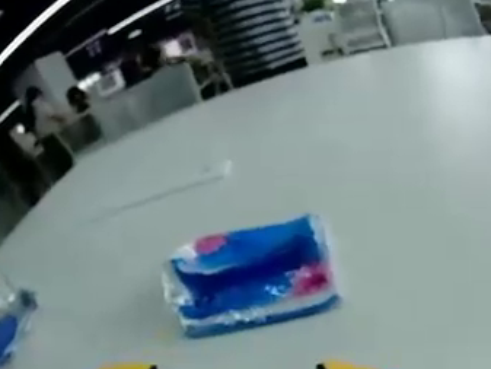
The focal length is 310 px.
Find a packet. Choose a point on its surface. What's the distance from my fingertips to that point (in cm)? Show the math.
Where the fingertips would meet: pixel (256, 351), depth ≈ 12.8 cm
Packet: pixel (254, 274), depth ≈ 24.5 cm
Forward = object depth - fingertip depth = 24.5 - 12.8 = 11.7 cm
Right of the fingertips ≈ 0.8 cm
Down from the fingertips ≈ -1.6 cm
Straight-line distance = √(forward² + right² + down²) = √(11.7² + 0.8² + (-1.6)²) = 11.8 cm
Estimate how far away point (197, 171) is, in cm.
50.1
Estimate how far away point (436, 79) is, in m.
0.456
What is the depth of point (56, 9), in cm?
295.0
